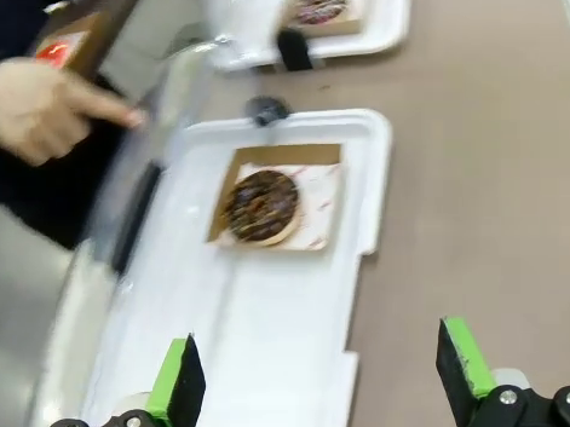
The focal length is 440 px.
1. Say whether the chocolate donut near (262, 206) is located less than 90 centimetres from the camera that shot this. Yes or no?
Yes.
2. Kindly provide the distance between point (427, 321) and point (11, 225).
Approximately 263.9 centimetres.
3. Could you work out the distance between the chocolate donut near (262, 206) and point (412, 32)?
Approximately 34.3 centimetres.
